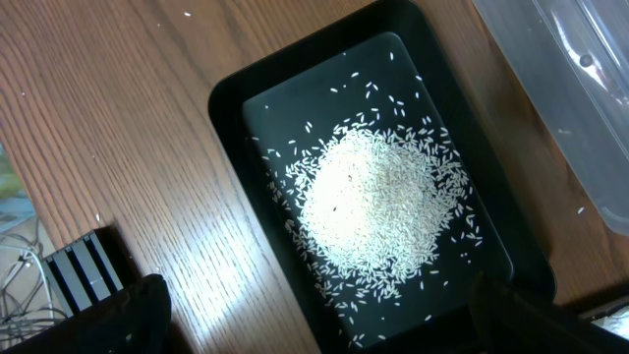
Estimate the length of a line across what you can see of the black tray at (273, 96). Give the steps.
True span ≈ 19.7 cm
Edges: (273, 249), (487, 143)
Span in pixels = √((487 − 273)² + (249 − 143)²) = 239 px
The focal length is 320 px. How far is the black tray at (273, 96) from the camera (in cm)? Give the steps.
Depth = focal length × true span / span in pixels = 320 × 19.7 / 239 = 26.4 cm
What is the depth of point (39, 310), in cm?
111.7
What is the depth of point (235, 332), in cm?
29.2
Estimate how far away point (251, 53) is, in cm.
29.0
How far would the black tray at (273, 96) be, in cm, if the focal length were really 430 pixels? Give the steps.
Depth = focal length × true span / span in pixels = 430 × 19.7 / 239 = 35.4 cm
